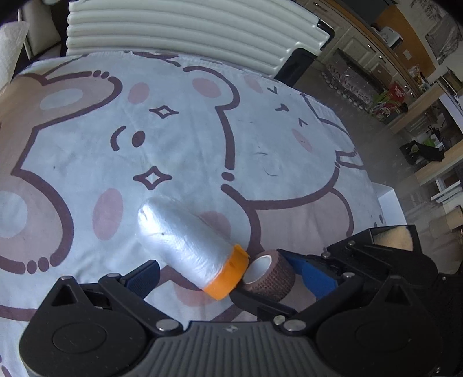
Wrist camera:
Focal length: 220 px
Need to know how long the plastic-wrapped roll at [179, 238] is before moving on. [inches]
3.5
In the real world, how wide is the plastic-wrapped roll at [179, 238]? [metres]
0.041
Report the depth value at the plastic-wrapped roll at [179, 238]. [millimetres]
147
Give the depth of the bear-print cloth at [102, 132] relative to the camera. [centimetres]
19.8
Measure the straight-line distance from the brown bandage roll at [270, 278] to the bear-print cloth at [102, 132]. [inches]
8.8
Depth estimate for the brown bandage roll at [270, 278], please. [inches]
5.8
